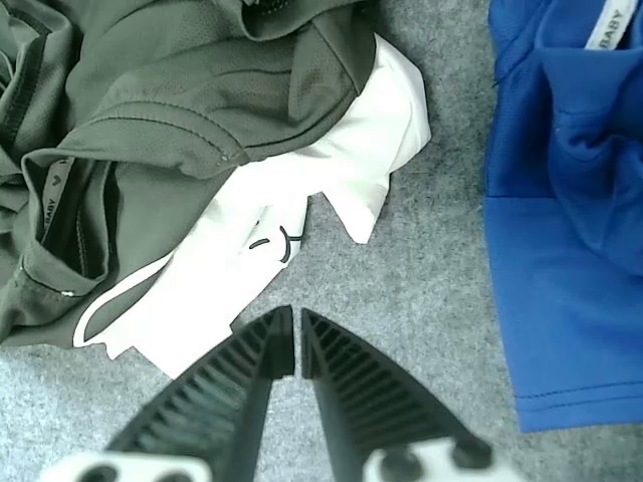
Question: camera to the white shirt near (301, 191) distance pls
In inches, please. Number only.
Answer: 7.2

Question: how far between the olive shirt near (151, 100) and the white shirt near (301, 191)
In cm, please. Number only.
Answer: 6.6

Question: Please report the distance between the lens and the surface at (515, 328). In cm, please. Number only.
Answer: 20.0

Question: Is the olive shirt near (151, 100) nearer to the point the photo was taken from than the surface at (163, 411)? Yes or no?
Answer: no

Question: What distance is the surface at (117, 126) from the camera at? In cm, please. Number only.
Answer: 17.6

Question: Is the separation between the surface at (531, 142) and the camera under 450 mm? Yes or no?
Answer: yes

